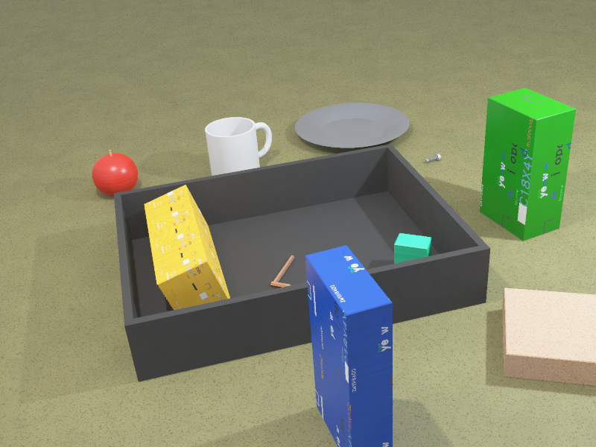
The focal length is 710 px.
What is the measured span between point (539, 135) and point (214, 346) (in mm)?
458

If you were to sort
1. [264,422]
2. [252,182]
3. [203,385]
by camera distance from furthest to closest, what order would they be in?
[252,182]
[203,385]
[264,422]

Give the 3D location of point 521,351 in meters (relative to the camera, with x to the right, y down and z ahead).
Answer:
(0.221, 0.126, 0.700)

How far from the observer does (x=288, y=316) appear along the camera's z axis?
75.4 centimetres

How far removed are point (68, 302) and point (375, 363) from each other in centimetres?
46.6

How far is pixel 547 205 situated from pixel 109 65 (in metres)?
1.17

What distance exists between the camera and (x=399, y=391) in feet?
2.32

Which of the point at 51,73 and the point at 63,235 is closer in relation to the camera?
the point at 63,235

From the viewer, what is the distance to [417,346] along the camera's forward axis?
0.76 m

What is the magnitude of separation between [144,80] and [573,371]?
1.19 m

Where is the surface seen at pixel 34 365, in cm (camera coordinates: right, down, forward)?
(-29.0, 15.6, 77.9)

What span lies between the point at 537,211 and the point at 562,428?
33.6 centimetres

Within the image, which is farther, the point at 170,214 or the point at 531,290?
the point at 170,214

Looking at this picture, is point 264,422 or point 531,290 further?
point 531,290

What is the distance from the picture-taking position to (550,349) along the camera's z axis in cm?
69.9

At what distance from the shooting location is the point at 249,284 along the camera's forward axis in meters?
0.88

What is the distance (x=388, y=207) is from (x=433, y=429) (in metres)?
0.42

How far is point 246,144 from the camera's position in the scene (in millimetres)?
1088

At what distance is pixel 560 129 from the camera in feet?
2.83

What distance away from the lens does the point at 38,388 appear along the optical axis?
746mm

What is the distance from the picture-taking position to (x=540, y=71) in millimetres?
1467

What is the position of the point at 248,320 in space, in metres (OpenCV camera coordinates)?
(-0.052, 0.102, 0.743)

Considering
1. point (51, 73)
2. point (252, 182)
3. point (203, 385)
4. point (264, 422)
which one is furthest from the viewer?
point (51, 73)
